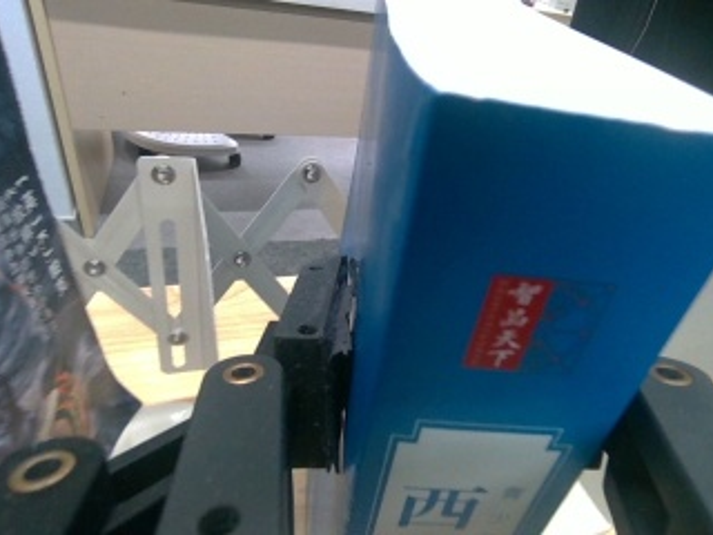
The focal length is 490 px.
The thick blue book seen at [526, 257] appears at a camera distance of 50 mm.
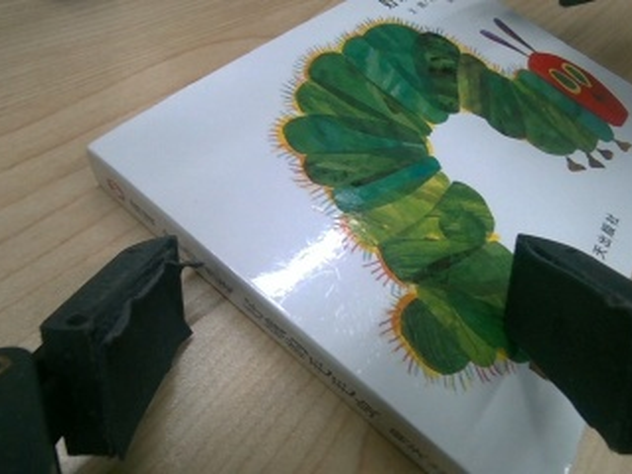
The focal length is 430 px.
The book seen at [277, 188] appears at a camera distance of 98 mm.
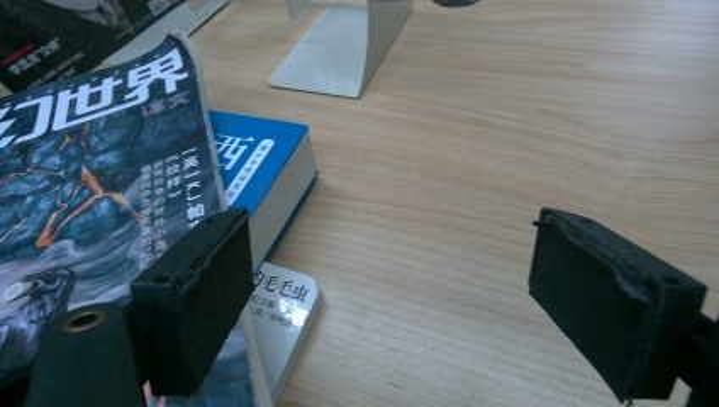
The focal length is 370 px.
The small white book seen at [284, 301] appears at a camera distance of 176 mm.
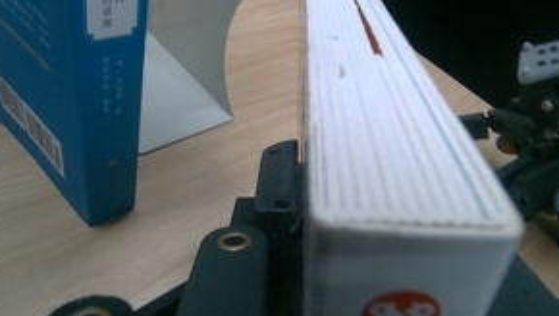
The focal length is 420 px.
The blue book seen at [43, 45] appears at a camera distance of 169 mm.
